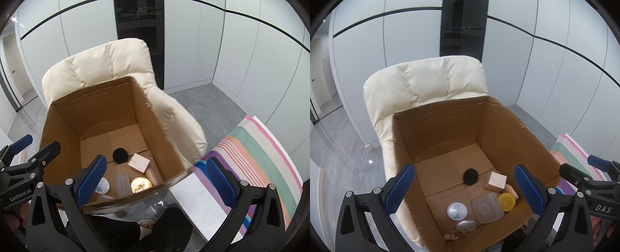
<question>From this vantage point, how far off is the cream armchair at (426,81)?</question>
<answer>41.5cm</answer>
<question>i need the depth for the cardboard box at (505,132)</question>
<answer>32.2cm</answer>
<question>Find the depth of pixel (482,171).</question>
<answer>39.8cm</answer>
